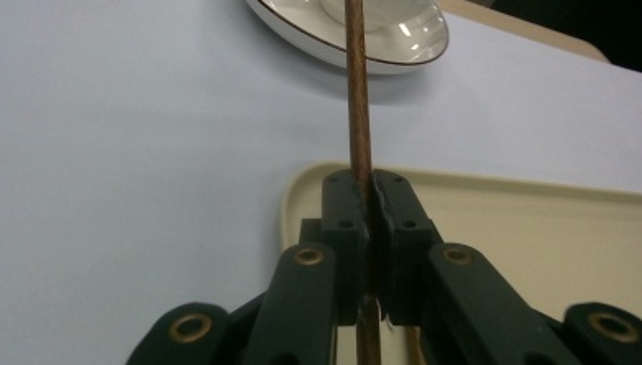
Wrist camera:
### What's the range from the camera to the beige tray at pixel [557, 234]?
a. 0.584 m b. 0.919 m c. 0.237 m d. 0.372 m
c.

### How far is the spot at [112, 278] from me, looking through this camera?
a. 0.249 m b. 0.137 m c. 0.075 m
b.

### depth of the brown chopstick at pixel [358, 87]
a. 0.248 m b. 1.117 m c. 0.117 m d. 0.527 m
c.

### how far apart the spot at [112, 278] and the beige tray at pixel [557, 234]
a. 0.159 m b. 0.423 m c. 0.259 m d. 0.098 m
c.

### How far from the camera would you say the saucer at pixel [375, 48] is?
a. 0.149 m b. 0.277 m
b.

